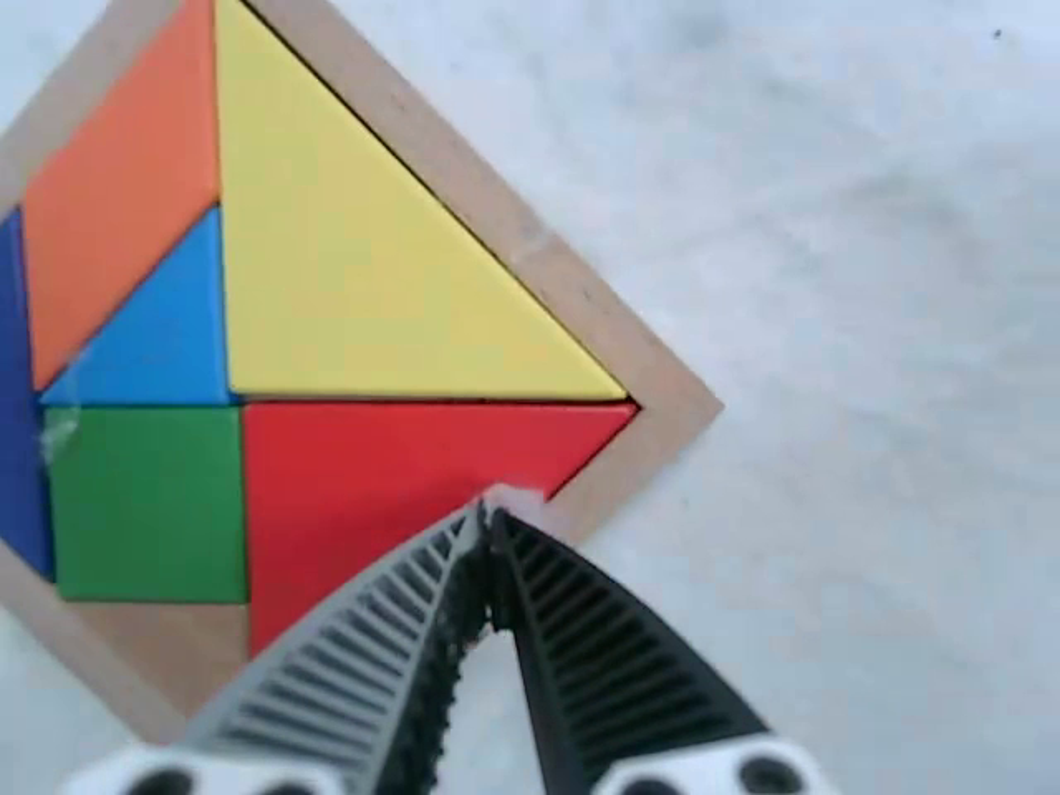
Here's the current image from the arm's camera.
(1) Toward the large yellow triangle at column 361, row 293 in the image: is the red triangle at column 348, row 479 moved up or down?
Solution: up
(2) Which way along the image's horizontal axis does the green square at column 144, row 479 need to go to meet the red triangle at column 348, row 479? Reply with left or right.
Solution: right
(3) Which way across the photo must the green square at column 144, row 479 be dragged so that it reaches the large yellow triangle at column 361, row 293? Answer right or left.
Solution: right
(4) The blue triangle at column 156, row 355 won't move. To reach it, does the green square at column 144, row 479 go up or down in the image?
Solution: up
